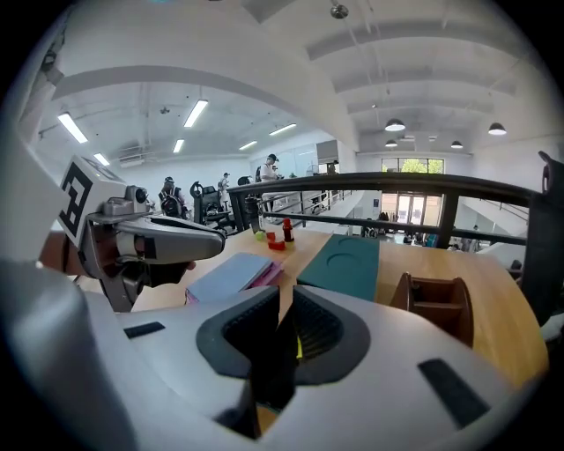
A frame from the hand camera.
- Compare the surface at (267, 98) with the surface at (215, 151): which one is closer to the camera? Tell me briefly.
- Going with the surface at (267, 98).
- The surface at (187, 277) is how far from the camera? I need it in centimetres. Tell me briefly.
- Its depth is about 40 centimetres.
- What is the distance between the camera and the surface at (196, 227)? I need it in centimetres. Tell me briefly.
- The camera is 13 centimetres from the surface at (196, 227).
